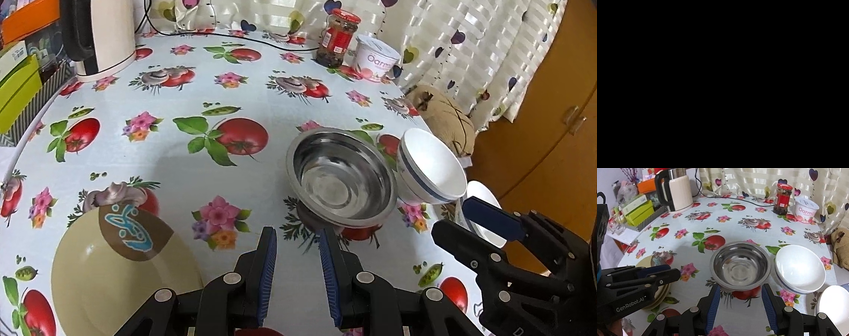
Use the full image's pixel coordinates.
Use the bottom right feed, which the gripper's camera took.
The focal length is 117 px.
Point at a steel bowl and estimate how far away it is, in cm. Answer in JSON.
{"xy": [740, 265], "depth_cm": 28.7}
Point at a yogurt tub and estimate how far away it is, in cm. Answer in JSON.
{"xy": [806, 211], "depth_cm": 38.6}
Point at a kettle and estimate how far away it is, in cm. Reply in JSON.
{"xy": [677, 188], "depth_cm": 40.9}
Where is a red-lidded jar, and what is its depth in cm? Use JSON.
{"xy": [784, 199], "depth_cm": 40.9}
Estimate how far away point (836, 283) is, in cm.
23.2
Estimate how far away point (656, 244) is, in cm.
34.4
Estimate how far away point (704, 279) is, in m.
0.260
